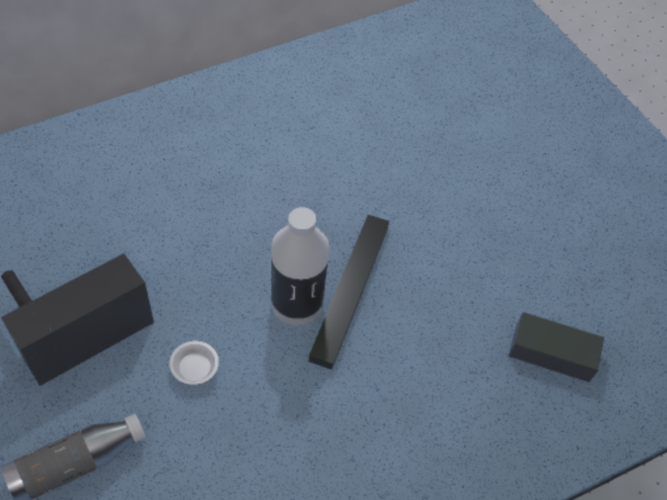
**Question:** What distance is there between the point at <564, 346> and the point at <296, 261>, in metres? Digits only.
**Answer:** 0.340

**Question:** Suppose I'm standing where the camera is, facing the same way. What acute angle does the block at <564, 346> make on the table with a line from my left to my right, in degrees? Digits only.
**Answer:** 18

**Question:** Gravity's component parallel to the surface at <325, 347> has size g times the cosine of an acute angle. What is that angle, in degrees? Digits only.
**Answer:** 90

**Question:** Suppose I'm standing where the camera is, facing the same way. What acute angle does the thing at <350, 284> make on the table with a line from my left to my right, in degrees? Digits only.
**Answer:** 71

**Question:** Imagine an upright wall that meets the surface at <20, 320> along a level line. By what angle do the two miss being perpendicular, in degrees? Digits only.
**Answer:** 0

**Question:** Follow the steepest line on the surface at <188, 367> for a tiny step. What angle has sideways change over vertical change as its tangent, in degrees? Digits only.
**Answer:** 89

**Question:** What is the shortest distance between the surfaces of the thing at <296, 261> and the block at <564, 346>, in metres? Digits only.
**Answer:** 0.235

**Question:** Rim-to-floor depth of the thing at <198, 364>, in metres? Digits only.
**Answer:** 0.012

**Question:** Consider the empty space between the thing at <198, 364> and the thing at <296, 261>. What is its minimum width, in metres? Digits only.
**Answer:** 0.094

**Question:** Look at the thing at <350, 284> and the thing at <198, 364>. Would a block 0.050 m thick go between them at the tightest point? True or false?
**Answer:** True.

